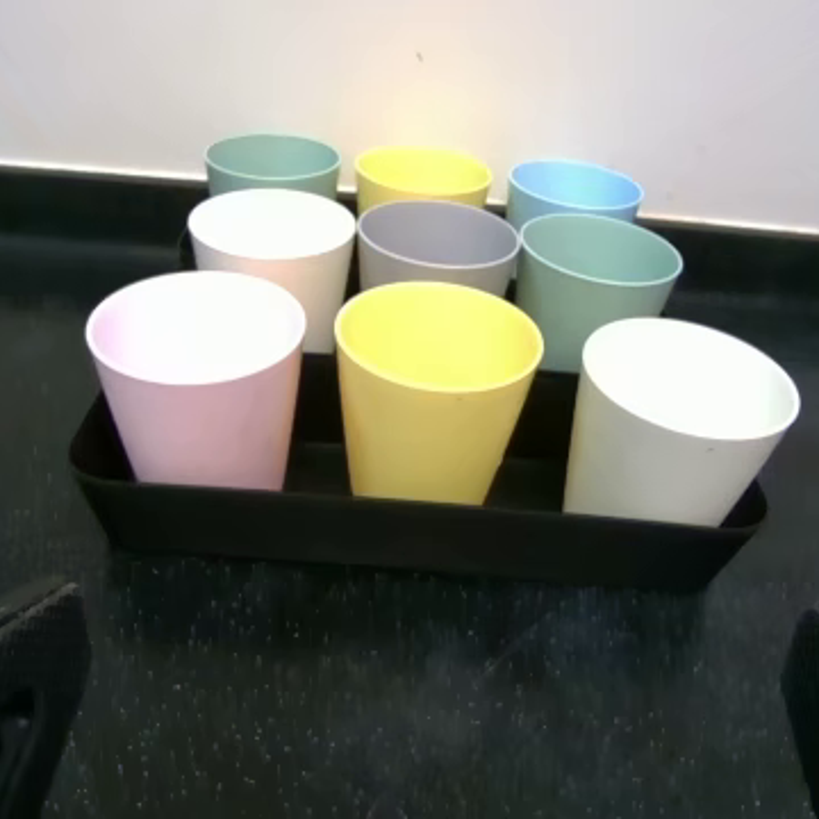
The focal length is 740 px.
Any idea how wide the white cup at <683, 394> is, in centimeters?
6.9

How wide does the yellow cup at <442, 344> measure, in centimeters?
6.5

Give me the range from the camera to the black tray at <508, 538>. Give it in centimeters.
27.7

